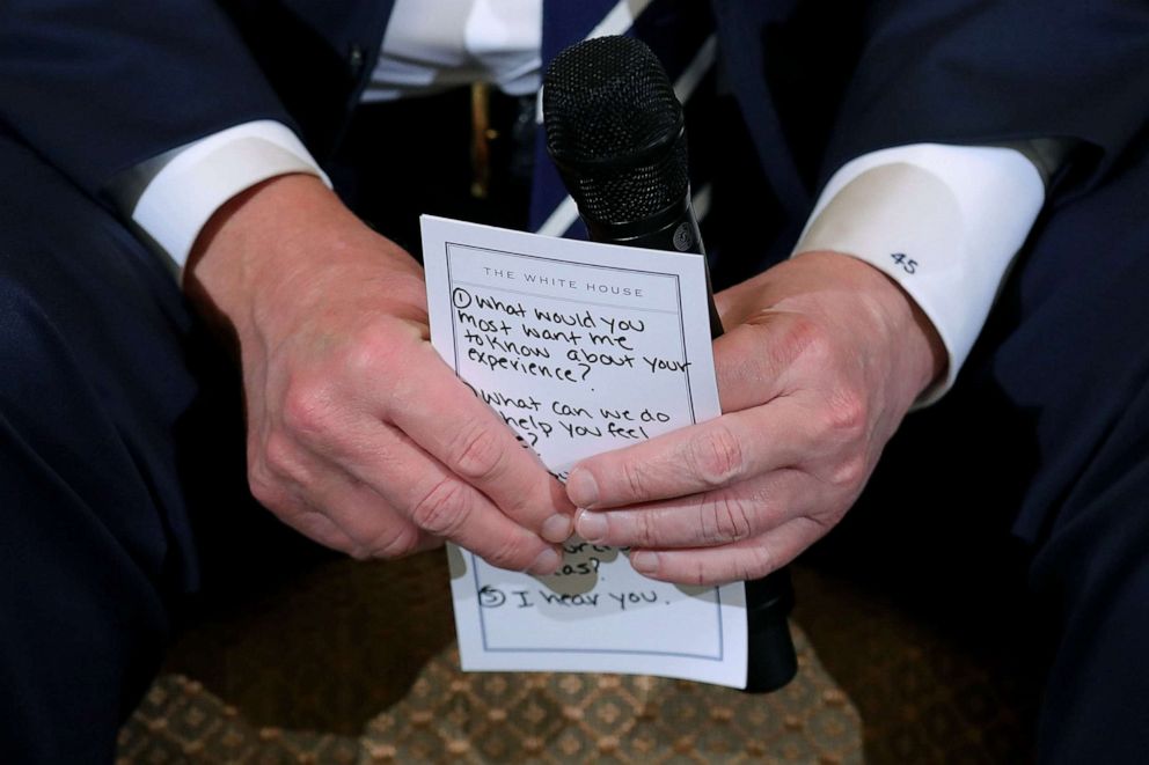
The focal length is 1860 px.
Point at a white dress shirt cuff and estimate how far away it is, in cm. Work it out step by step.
Position in the image: (934, 229)
Endpoints: (834, 176), (1008, 271)
Size in pixels = √((1008 - 834)² + (271 - 176)²) = 198 px
True size ≈ 7.9 cm
Depth = focal length × true size / size in pixels = 1860 × 7.9 / 198 = 74.2 cm
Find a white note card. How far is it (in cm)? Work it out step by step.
Position in the image: (569, 410)
Endpoints: (544, 236), (621, 670)
Size in pixels = √((621 - 544)² + (670 - 236)²) = 441 px
True size ≈ 15.1 cm
Depth = focal length × true size / size in pixels = 1860 × 15.1 / 441 = 63.7 cm
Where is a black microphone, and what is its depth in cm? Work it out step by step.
Position in the image: (653, 213)
Endpoints: (588, 42), (788, 681)
Size in pixels = √((788 - 588)² + (681 - 42)²) = 670 px
True size ≈ 21.1 cm
Depth = focal length × true size / size in pixels = 1860 × 21.1 / 670 = 58.6 cm
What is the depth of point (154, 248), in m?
0.775
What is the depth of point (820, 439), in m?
0.660
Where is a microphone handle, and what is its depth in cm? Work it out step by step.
Position in the image: (777, 582)
Endpoints: (652, 218), (781, 686)
Size in pixels = √((781 - 652)² + (686 - 218)²) = 485 px
True size ≈ 18.8 cm
Depth = focal length × true size / size in pixels = 1860 × 18.8 / 485 = 72.1 cm
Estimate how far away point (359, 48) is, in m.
0.826
